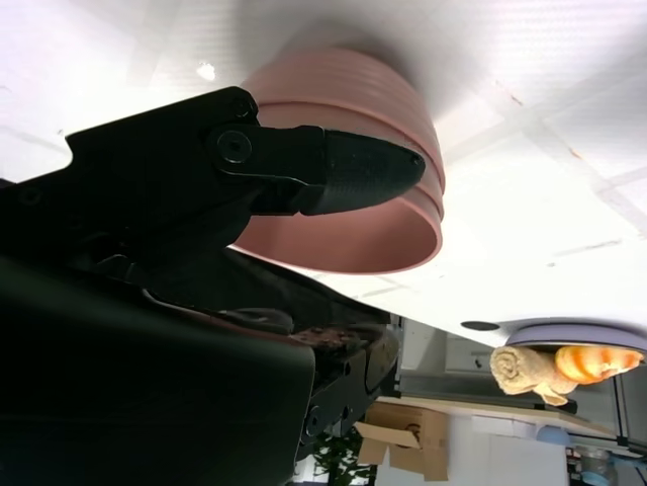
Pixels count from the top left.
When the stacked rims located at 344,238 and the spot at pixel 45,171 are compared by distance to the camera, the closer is the stacked rims located at 344,238.
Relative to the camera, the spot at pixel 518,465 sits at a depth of 170.4 cm.
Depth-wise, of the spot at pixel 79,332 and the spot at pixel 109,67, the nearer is the spot at pixel 79,332.
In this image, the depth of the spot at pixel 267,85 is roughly 14.6 cm.
